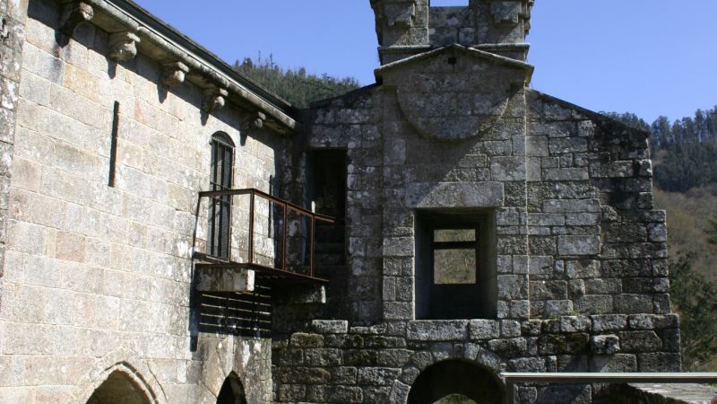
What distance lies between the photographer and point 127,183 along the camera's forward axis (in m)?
7.69

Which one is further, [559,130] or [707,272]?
[707,272]

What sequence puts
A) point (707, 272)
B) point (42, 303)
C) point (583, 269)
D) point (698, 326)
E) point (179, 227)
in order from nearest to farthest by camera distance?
point (42, 303)
point (179, 227)
point (583, 269)
point (698, 326)
point (707, 272)

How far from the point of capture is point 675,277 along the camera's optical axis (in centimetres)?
2442

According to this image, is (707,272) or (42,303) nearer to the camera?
(42,303)

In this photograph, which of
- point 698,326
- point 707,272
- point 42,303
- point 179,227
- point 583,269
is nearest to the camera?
point 42,303

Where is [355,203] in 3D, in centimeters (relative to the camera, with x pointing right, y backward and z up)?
(-4, -1055, -2)

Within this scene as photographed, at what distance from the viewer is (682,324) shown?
76.9 feet

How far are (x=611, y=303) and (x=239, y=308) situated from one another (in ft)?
14.2

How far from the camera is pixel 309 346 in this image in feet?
33.5

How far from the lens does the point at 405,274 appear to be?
10.2 meters

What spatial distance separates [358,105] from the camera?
424 inches

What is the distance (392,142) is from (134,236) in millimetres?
3863

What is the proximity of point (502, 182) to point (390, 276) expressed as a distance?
5.79ft

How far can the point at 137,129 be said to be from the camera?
7.90m

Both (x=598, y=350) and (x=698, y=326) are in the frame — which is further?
(x=698, y=326)

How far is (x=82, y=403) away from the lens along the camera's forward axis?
696cm

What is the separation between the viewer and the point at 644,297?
10047 mm

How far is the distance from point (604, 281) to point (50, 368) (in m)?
6.36

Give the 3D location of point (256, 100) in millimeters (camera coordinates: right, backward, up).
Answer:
(-1160, -9758, 1160)

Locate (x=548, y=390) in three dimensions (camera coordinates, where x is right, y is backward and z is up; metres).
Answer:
(2.16, -9.73, -2.14)

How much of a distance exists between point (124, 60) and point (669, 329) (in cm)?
665

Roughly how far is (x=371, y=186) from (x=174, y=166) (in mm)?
2899
